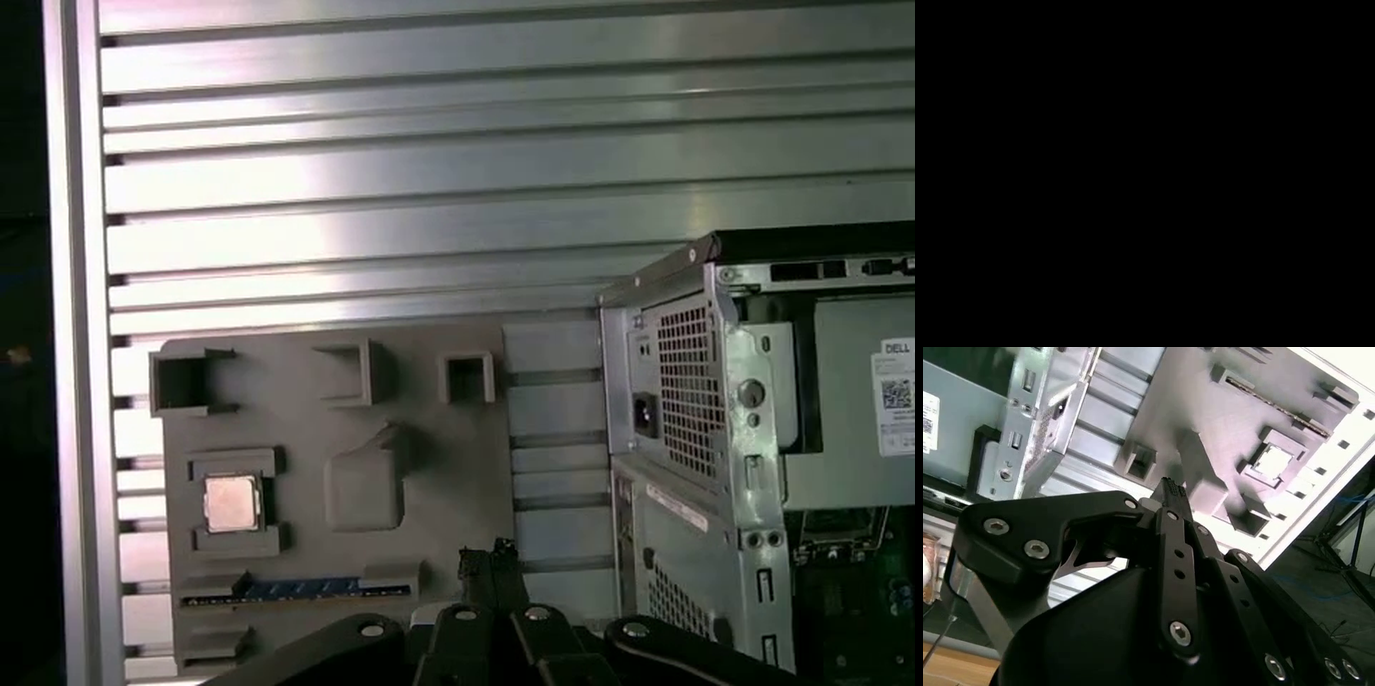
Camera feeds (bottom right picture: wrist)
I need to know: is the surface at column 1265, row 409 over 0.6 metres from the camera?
no

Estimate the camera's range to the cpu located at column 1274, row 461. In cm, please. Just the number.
33.8

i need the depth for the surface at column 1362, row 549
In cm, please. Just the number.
136.8

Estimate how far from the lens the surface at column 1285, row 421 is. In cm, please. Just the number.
32.5

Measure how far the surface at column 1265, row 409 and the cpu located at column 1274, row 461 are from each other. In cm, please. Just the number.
6.2

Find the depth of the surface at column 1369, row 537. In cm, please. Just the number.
133.0

